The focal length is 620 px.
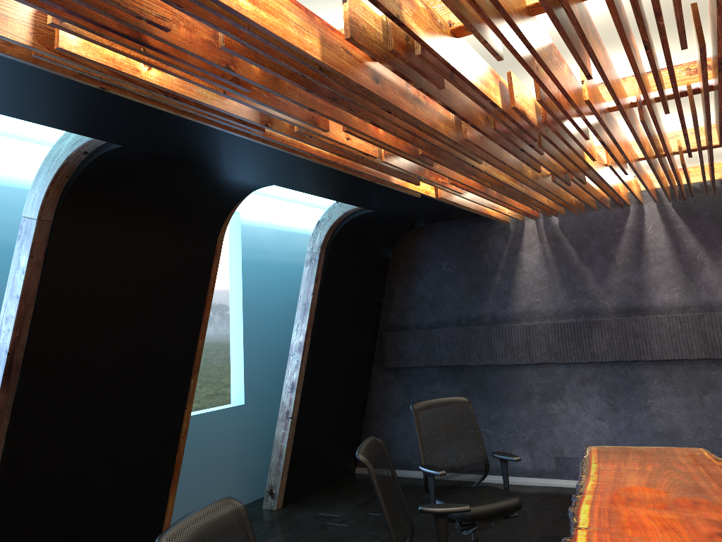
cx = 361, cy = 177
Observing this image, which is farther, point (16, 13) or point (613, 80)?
point (613, 80)

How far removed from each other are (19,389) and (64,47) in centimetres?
273

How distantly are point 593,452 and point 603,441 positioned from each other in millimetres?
2312

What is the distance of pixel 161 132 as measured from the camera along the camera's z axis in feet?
12.0

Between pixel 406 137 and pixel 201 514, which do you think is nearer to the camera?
pixel 201 514

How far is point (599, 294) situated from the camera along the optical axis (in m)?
6.86

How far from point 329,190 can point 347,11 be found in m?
3.24

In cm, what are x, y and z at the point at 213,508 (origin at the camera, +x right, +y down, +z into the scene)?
(-56, 124, 233)

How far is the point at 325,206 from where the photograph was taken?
29.6ft

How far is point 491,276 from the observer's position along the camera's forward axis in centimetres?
750

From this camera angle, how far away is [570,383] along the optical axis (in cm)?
685

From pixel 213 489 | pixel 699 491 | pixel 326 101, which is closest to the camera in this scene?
pixel 326 101

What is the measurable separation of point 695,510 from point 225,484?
4950mm

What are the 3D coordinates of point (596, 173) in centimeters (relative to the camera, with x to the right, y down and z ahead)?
(191, -3, 503)

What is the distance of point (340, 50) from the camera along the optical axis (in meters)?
2.71

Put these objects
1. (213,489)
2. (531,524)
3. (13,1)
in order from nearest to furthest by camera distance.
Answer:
(13,1)
(531,524)
(213,489)

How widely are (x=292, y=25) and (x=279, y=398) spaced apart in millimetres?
6246

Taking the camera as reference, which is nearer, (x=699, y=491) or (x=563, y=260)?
(x=699, y=491)

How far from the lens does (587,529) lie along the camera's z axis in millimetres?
2987

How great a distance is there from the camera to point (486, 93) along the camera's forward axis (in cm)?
308

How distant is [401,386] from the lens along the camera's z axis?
7834mm

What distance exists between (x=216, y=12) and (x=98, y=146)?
2.25m

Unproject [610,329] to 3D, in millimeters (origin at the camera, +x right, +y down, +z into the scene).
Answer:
(2709, 1648, 6720)
